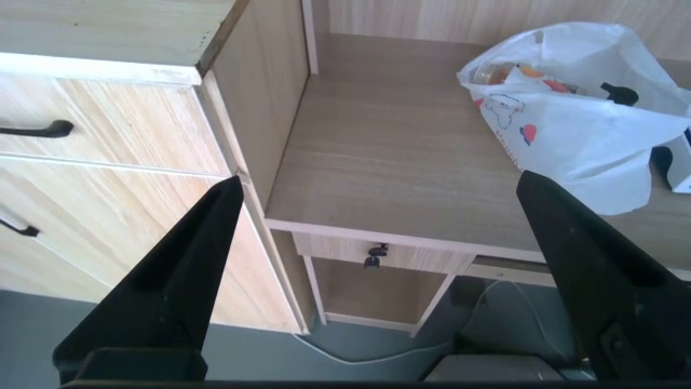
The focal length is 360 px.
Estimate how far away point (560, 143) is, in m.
0.441
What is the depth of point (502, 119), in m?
0.530
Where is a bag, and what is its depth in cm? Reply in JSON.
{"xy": [581, 138], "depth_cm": 42.5}
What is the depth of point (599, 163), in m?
0.428
